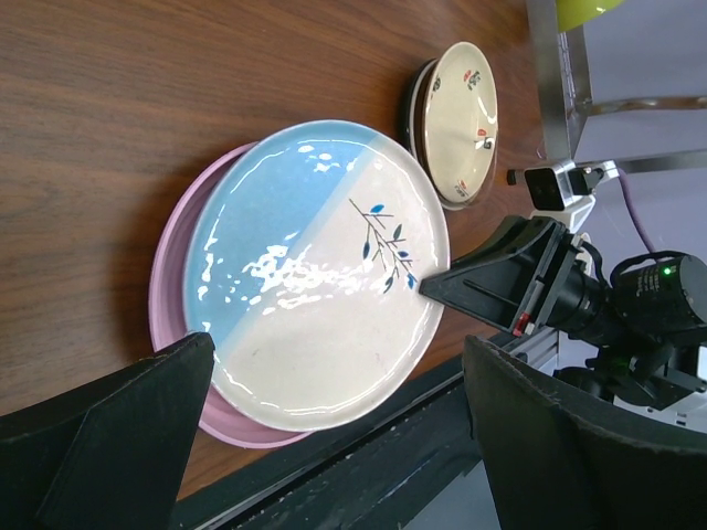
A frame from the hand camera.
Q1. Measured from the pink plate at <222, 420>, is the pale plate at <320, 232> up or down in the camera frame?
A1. up

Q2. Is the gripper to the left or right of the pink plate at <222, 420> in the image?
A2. right

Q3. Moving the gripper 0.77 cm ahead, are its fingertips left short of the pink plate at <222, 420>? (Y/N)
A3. Y

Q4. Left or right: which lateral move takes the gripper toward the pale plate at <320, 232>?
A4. left

